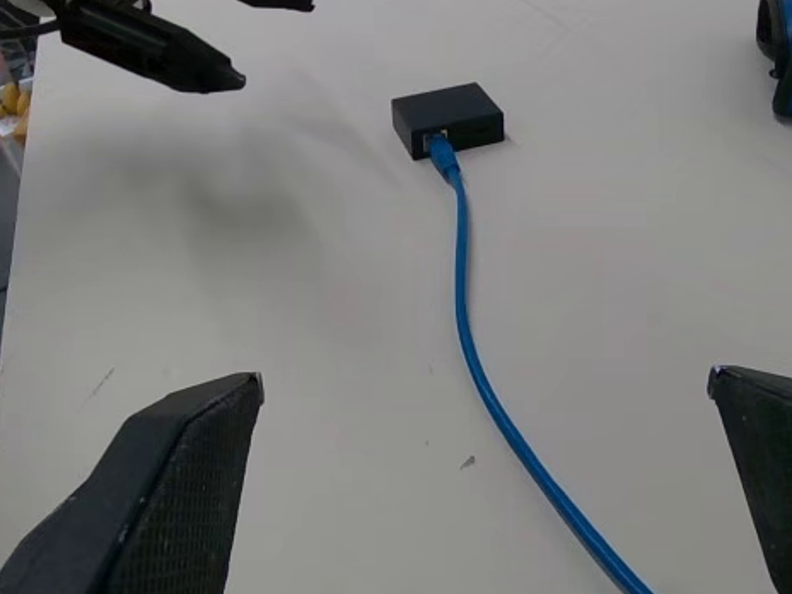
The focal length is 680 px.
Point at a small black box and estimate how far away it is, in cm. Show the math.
Pixel: (465, 113)
Endpoints: (396, 131), (498, 109)
Span in pixels = sqrt((498 - 396)^2 + (131 - 109)^2) = 104 px
Physical span: about 5.7 cm
Distance from the camera = focal length * physical span / span in pixels = 680 * 5.7 / 104 = 37.3 cm
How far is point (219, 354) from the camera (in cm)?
27.9
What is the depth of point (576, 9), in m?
0.517
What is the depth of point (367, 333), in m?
0.279
